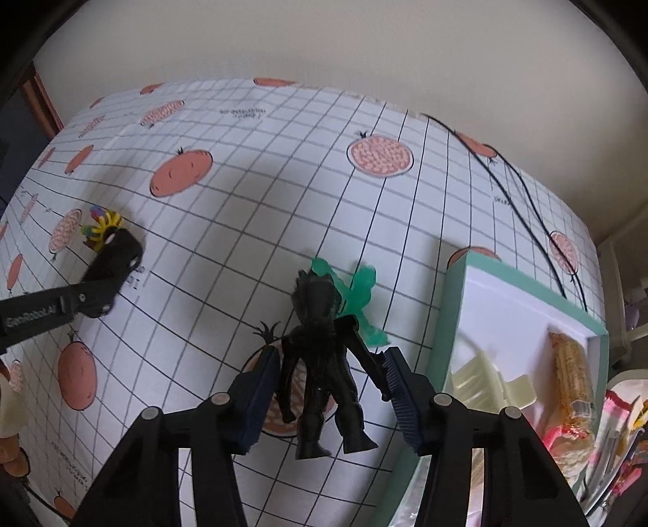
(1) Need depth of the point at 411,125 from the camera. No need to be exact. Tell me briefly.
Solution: Looking through the camera, the point at 411,125 is about 9 in away.
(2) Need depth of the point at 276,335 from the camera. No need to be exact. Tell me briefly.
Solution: Looking through the camera, the point at 276,335 is about 6 in away.
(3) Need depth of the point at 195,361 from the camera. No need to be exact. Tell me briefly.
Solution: Looking through the camera, the point at 195,361 is about 5 in away.
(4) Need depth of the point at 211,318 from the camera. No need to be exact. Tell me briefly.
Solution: Looking through the camera, the point at 211,318 is about 6 in away.
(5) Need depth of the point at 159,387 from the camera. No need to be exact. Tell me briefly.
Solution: Looking through the camera, the point at 159,387 is about 5 in away.
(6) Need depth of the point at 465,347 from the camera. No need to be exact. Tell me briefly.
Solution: Looking through the camera, the point at 465,347 is about 6 in away.
